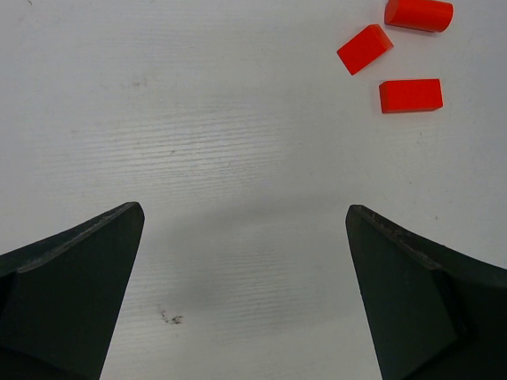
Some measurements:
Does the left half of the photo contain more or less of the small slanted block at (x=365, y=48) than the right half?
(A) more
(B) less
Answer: (B) less
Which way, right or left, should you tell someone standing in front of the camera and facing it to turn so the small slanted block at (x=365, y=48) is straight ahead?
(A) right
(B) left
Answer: (B) left
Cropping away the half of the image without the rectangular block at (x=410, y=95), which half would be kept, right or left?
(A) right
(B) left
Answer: (A) right
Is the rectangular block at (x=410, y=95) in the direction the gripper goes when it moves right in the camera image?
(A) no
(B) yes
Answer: (B) yes
